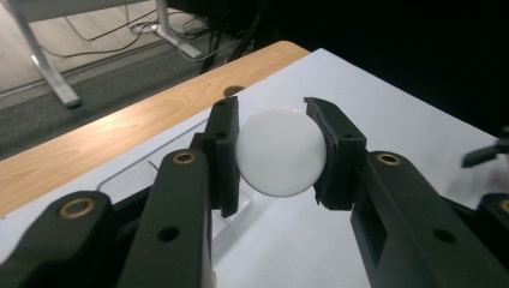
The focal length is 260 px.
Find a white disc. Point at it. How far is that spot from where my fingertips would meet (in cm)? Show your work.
Where the fingertips would meet: at (266, 132), depth ≈ 10.8 cm
White disc: at (281, 153), depth ≈ 9.3 cm
Forward = object depth − fingertip depth = 9.3 − 10.8 = -1.5 cm
Right of the fingertips ≈ 0.5 cm
Down from the fingertips ≈ 0.8 cm
Total distance = √(forward² + right² + down²) = √((-1.5)² + 0.5² + 0.8²) = 1.8 cm
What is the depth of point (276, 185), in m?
0.09
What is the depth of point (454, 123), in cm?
46.4
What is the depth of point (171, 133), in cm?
35.7
